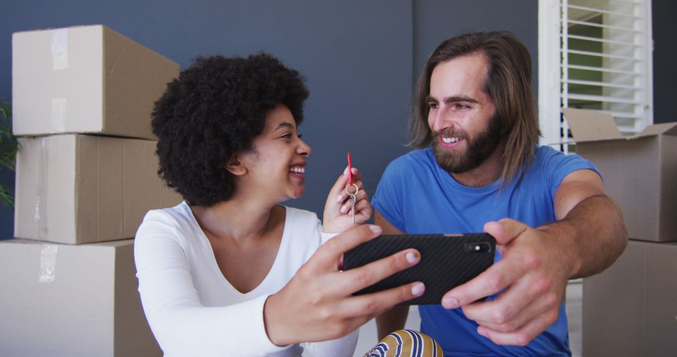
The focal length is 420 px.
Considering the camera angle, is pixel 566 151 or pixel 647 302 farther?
pixel 566 151

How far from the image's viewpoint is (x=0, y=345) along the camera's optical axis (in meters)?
1.39

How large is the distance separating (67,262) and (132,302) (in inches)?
9.3

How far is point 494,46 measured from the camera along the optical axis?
1254 millimetres

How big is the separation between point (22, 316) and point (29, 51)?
879 mm

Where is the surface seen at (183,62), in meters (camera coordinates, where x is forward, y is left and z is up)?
(2.03, 0.74, 0.56)

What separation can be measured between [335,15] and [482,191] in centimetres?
147

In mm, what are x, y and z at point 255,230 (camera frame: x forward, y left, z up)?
(1032, 203, -126)

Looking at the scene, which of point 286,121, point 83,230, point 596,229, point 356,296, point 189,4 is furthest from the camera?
point 189,4

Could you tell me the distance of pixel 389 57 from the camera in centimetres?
231

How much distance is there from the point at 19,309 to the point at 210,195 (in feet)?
3.00

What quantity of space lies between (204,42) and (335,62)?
663 mm

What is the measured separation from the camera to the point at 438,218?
117 centimetres

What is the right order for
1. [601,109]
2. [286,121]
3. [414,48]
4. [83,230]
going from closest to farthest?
[286,121] < [83,230] < [414,48] < [601,109]

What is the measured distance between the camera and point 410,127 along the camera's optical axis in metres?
1.68

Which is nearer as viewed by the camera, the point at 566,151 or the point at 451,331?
the point at 451,331

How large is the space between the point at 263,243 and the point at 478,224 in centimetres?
57

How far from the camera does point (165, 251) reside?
78 cm

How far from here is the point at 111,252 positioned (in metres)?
1.31

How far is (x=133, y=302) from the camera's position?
1.39m

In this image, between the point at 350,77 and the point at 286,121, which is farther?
the point at 350,77

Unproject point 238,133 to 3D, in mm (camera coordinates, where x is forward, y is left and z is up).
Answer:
(976, 231, 105)

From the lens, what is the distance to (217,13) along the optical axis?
2064 millimetres
